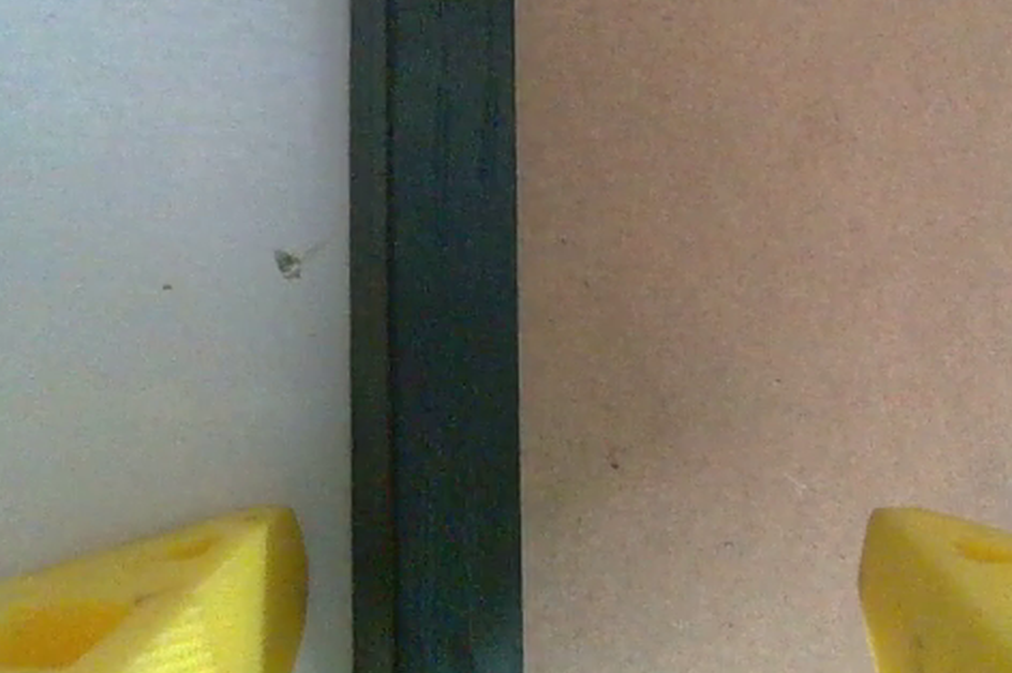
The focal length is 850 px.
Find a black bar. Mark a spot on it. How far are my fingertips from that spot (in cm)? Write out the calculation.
Where the fingertips would meet: at (583, 547), depth ≈ 9.4 cm
Black bar: at (434, 153), depth ≈ 9.7 cm
Ahead = object depth - fingertip depth = 9.7 - 9.4 = 0.3 cm
Right of the fingertips ≈ -1.7 cm
Down from the fingertips ≈ -4.4 cm
Total distance = √(ahead² + right² + down²) = √(0.3² + (-1.7)² + (-4.4)²) = 4.7 cm
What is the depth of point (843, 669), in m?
0.14
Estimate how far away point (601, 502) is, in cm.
11.6
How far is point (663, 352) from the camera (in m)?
0.12
